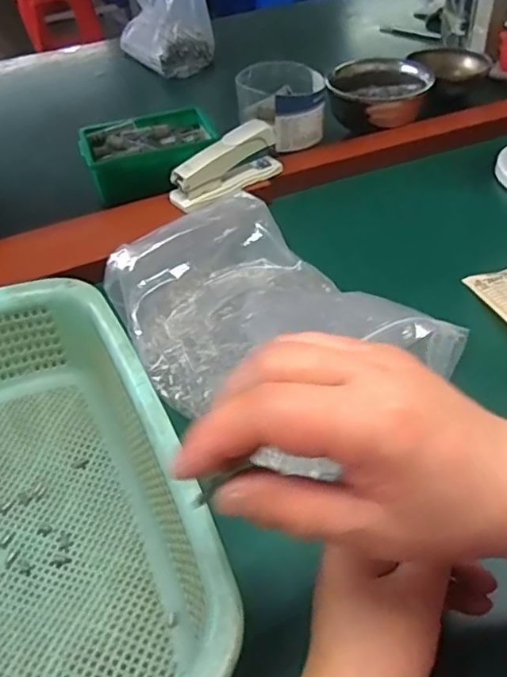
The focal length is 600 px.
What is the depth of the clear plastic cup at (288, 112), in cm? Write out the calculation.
Edge pixels: (280, 60), (280, 153)
Actual size ≈ 10.6 cm
Apparent size = 153 - 60 = 93 px
Depth = focal length × actual size / apparent size = 600 × 10.6 / 93 = 68.4 cm
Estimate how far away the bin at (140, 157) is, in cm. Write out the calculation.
Edge pixels: (89, 169), (217, 134)
Actual size ≈ 15.2 cm
Apparent size = √((217 - 89)² + (169 - 134)²) = 133 px
Depth = focal length × actual size / apparent size = 600 × 15.2 / 133 = 68.6 cm
